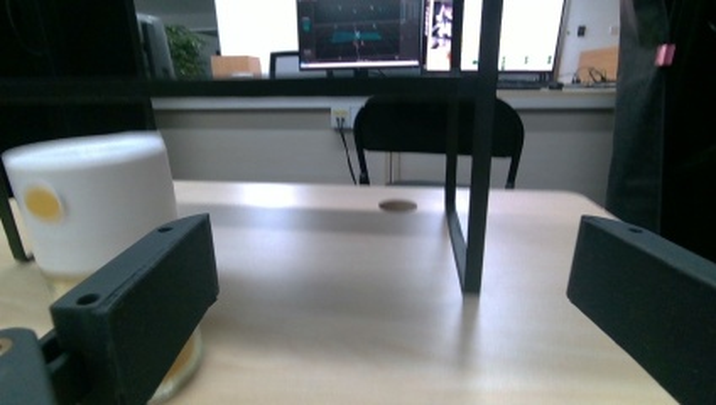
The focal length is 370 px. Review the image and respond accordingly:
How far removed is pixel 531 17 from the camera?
5.342 feet

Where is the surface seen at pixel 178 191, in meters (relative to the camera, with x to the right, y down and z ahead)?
(-0.274, -0.016, 0.561)

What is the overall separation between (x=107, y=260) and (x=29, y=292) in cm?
24.9

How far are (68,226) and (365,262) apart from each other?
0.767 ft

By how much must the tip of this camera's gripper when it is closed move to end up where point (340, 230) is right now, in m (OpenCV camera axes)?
(-0.028, 0.025, 0.303)

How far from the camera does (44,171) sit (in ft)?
0.47

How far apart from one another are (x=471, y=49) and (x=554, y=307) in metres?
1.71

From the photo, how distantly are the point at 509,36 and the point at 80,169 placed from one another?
1.89 meters

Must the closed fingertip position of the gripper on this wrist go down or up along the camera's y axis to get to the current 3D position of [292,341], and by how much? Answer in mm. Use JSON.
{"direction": "down", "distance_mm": 84}

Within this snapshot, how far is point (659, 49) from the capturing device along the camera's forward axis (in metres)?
1.08

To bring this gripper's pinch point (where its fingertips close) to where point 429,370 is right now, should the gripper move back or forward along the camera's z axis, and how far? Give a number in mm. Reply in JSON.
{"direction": "forward", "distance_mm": 99}

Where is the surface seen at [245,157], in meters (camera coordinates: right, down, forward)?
(-0.507, -0.203, 1.674)

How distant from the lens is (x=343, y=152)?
1629mm

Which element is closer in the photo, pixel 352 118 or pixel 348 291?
pixel 348 291

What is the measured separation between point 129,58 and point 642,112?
5.802ft

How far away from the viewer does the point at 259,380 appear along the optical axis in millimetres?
205

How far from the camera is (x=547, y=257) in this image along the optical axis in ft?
1.13

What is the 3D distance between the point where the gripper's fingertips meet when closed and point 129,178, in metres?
0.12

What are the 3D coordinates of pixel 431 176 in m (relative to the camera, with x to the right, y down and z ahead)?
(0.298, -0.104, 1.479)

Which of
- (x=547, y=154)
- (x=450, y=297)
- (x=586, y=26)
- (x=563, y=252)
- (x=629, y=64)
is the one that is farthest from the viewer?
(x=586, y=26)

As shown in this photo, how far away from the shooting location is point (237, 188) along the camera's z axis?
1.871 ft

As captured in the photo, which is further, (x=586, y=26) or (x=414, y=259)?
(x=586, y=26)

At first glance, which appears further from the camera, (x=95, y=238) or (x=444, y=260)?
(x=444, y=260)

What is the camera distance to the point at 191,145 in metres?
1.68

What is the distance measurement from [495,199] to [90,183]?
46.3cm

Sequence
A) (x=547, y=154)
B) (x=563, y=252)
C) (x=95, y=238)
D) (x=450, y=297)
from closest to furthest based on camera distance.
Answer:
(x=95, y=238), (x=450, y=297), (x=563, y=252), (x=547, y=154)

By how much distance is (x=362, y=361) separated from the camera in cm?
21.9
